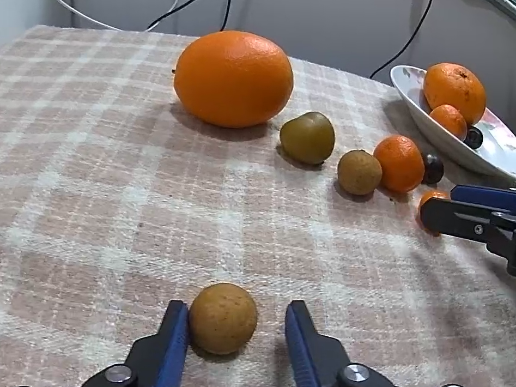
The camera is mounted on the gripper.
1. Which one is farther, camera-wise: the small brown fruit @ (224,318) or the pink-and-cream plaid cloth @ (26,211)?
the pink-and-cream plaid cloth
